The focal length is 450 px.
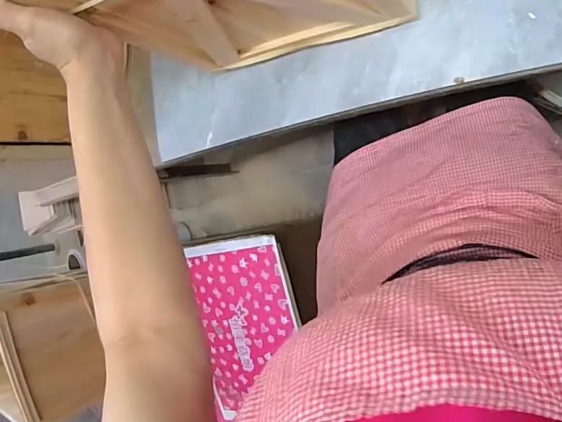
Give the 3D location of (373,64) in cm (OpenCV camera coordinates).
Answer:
(9.0, -14.8, 42.6)

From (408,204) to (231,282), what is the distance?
48.5 centimetres

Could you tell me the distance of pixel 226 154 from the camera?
4.540 ft

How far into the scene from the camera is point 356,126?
0.62 m

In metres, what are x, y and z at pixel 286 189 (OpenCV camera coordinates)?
(0.016, -0.061, 1.276)

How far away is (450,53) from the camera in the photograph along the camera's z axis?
0.39 m

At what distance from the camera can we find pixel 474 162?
485 mm

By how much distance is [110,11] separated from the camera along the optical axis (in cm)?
34.2

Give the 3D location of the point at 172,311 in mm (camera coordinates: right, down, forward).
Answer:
(-84, 74, 324)

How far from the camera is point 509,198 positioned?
453mm

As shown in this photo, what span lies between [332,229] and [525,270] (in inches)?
14.57

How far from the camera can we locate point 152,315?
0.32 metres

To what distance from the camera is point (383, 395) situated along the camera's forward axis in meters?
0.18

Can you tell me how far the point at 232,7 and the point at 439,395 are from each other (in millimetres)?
346

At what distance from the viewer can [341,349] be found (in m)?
0.23

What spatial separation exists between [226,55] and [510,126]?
0.35 m

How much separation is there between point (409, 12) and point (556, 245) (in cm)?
26.7
